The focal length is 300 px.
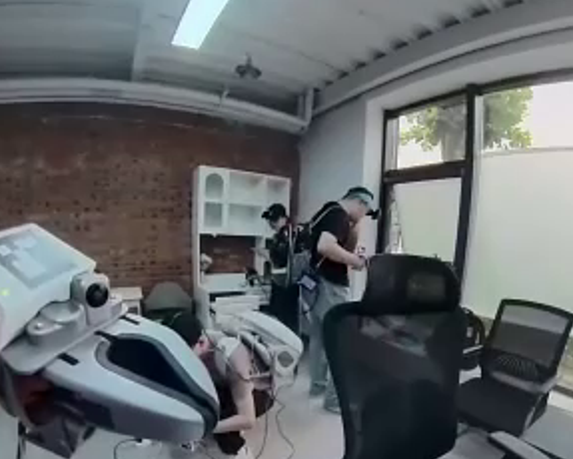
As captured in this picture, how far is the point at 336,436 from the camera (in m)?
1.68

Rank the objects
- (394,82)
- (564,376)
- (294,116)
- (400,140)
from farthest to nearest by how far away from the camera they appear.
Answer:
1. (294,116)
2. (400,140)
3. (394,82)
4. (564,376)

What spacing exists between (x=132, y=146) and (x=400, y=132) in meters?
2.88

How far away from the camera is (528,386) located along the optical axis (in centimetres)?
131.9

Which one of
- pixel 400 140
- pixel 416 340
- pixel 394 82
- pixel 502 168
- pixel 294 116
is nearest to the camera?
pixel 416 340

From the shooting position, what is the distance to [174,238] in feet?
11.32

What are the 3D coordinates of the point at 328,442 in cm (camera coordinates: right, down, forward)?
(26.2, 137.4, 162.0)

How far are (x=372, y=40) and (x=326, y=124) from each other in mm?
1269

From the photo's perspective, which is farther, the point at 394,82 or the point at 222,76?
the point at 222,76

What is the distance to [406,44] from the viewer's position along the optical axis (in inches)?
101.06

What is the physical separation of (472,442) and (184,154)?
393.9 centimetres

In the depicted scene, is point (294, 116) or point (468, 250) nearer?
point (468, 250)

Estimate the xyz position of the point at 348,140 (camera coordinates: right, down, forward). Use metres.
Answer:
(0.672, -1.008, 3.407)

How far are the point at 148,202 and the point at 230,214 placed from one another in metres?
0.92

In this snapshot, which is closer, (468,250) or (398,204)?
(468,250)

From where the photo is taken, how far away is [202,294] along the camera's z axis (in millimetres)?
3006

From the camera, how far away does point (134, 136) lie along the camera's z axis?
3270mm

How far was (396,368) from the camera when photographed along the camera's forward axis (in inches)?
31.86

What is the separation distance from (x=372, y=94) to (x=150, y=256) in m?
2.94

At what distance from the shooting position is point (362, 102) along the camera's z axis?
3248mm

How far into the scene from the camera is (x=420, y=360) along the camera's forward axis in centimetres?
83.3

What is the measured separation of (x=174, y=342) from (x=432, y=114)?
331.1 centimetres

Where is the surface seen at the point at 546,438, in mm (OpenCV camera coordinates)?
(1671, 1217, 1191)
